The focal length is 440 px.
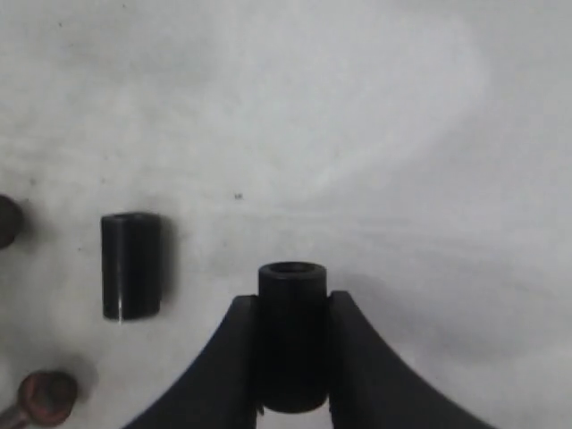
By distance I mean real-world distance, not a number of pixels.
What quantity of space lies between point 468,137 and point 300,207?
6.9cm

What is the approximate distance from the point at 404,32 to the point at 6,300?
0.647 feet

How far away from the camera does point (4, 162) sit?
0.185m

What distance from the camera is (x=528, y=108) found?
0.537 ft

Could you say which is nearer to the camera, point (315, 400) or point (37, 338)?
point (315, 400)

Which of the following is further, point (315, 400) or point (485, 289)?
point (485, 289)

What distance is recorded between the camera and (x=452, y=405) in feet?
0.226

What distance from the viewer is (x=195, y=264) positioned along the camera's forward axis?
181mm

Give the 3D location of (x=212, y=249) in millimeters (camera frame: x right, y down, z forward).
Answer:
(-32, 22, 180)

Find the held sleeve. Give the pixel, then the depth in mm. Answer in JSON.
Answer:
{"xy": [293, 284], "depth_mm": 105}

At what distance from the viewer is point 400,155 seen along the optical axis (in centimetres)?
17.0

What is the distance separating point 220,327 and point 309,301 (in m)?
0.022

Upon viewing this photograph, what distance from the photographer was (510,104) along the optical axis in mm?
164

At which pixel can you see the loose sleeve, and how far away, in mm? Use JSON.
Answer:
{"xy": [131, 265], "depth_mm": 166}

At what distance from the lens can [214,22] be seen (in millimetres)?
173

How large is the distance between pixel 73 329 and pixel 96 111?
0.303 ft

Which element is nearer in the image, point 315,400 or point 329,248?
point 315,400

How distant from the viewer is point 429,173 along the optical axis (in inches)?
6.67

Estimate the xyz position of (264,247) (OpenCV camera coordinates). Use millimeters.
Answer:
(-10, 21, 178)
